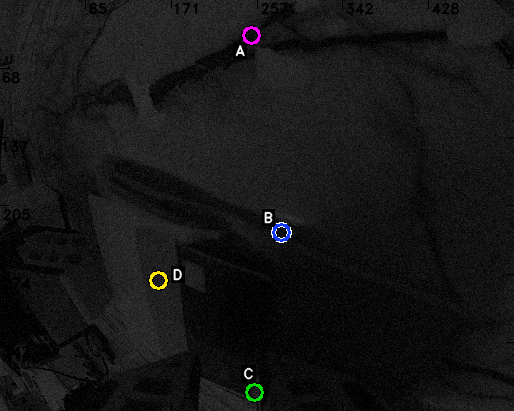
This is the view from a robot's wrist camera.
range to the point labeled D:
9.9 cm
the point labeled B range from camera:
7.5 cm
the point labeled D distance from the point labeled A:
9.0 cm
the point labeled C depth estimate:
9.6 cm
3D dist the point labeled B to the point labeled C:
7.7 cm
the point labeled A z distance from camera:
6.0 cm
